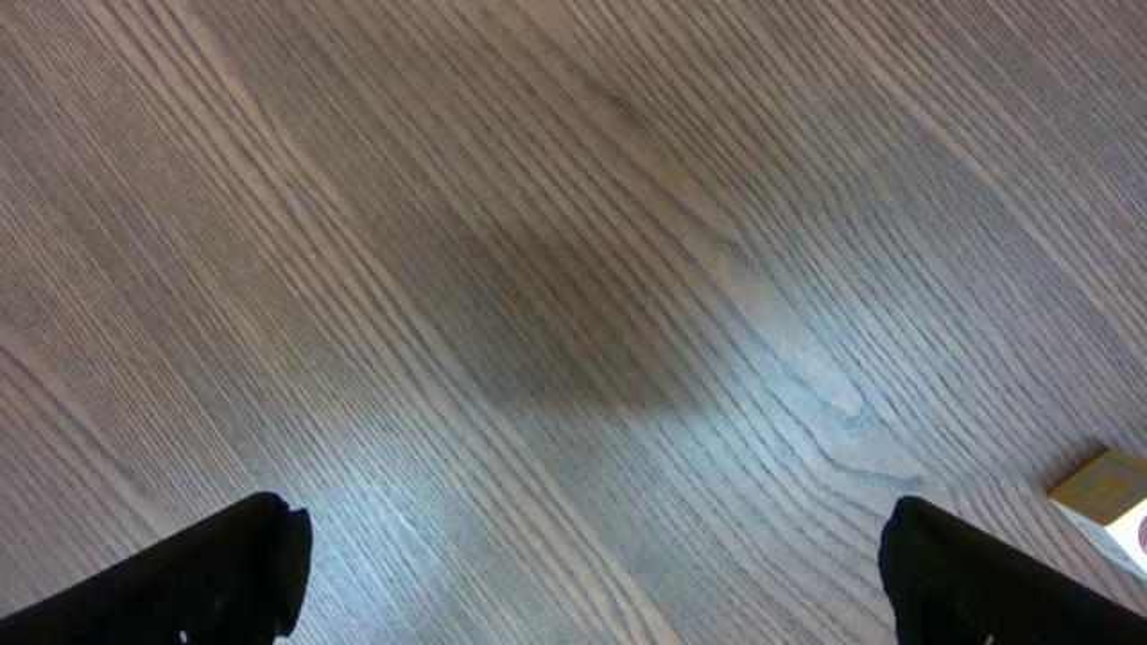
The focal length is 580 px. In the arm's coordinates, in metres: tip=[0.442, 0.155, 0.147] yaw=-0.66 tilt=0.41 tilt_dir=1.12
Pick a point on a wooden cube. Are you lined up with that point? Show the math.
Wooden cube: at (1101, 495)
Spot straight below the gripper: (606, 383)
Error right in the image ≈ 0.183 m
Error up in the image ≈ -0.033 m
Image right, in the arm's axes = (cos(yaw), sin(yaw)) = (cos(-0.66), sin(-0.66)) = (0.790, -0.613)
Image up, in the arm's axes = (-sin(yaw), cos(yaw)) = (0.613, 0.790)
Move = error right · image right + error up · image up = 0.183 · (0.790, -0.613) + (-0.033) · (0.613, 0.790) = (0.124, -0.138) m
Target = tip + move = (0.442, 0.155) + (0.124, -0.138) = (0.566, 0.017) m
Distance to move = √(0.124² + (-0.138)²) = 0.186 m
Lined up (within 0.02 m)? 0.186 ≥ 0.02, so no
